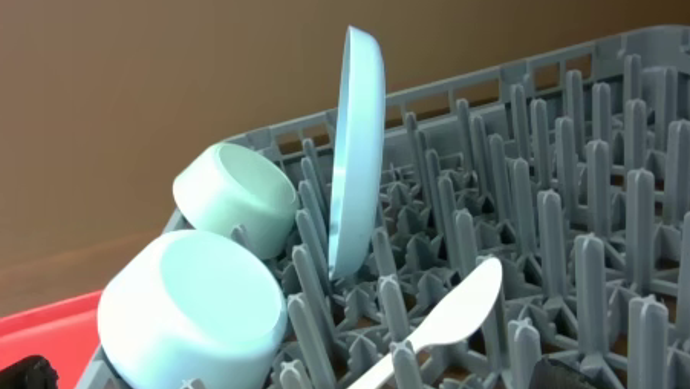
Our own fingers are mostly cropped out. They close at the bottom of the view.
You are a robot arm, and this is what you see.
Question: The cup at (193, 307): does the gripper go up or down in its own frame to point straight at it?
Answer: It's down.

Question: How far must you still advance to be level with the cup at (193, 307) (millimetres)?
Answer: Around 154 mm to go.

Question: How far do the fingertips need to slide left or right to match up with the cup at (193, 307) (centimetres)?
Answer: Approximately 5.6 cm left.

